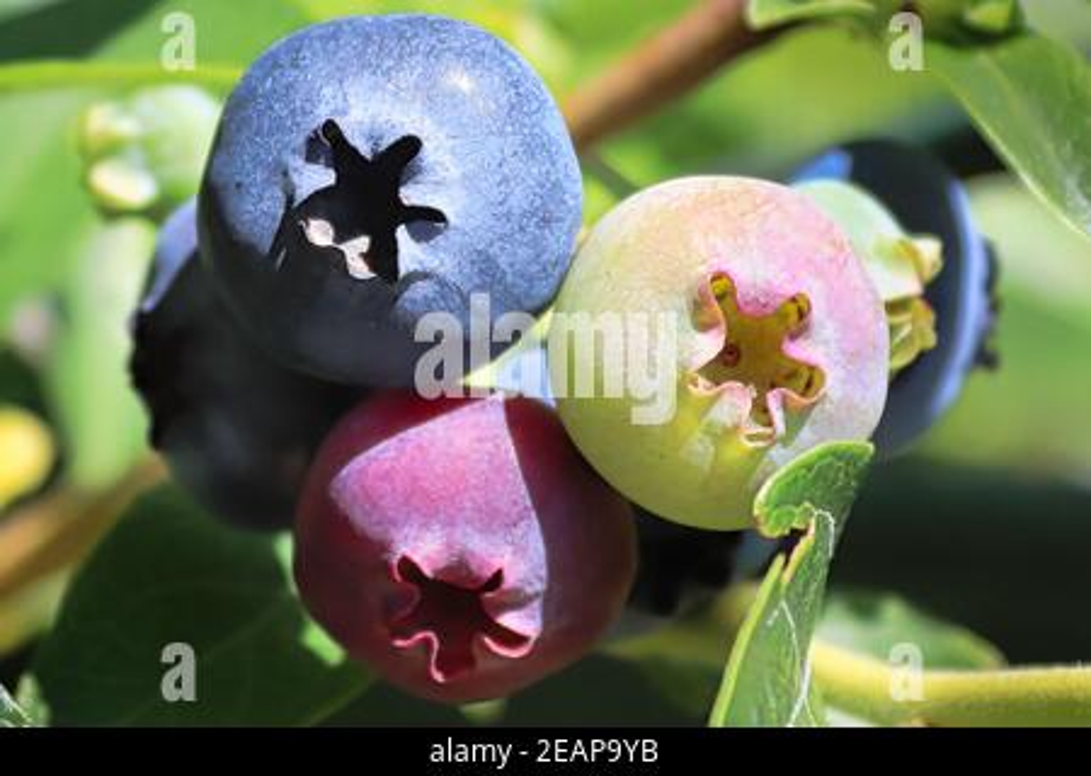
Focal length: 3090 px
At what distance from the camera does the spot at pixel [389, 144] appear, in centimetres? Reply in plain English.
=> Depth: 12.3 centimetres.
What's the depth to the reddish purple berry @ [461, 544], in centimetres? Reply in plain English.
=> The camera is 12.7 centimetres from the reddish purple berry @ [461, 544].
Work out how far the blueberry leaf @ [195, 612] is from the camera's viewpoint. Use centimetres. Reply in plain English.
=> Approximately 15.6 centimetres.
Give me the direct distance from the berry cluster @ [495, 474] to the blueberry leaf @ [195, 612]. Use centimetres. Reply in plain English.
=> About 3.3 centimetres.
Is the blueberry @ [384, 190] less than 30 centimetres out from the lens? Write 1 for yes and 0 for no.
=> 1
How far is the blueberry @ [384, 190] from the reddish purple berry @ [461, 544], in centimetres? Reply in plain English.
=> About 1.5 centimetres apart.
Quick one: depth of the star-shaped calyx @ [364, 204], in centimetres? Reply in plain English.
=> 12.5 centimetres or so.
